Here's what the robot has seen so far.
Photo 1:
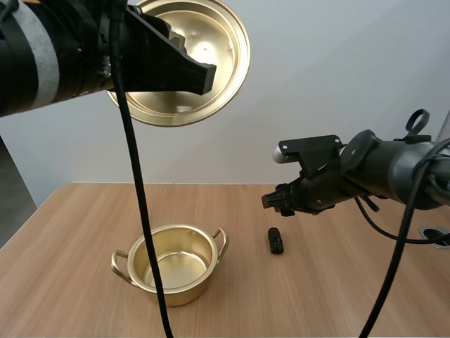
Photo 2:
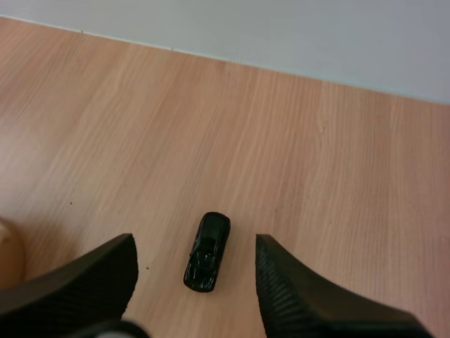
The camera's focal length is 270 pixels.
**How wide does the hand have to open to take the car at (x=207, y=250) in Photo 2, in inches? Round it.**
1

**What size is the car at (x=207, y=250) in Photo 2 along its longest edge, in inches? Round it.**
3

